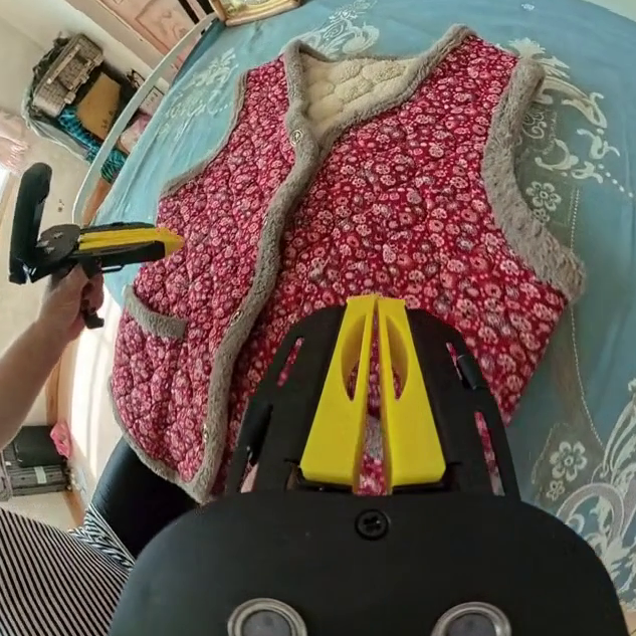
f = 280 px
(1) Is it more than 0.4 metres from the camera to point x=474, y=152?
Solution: nope
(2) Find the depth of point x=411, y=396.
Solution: 7.4 centimetres
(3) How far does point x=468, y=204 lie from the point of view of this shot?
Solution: 20.3 centimetres
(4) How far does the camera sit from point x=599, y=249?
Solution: 16.0 centimetres
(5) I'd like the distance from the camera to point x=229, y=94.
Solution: 46.0 centimetres
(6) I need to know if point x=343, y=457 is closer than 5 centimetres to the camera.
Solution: nope
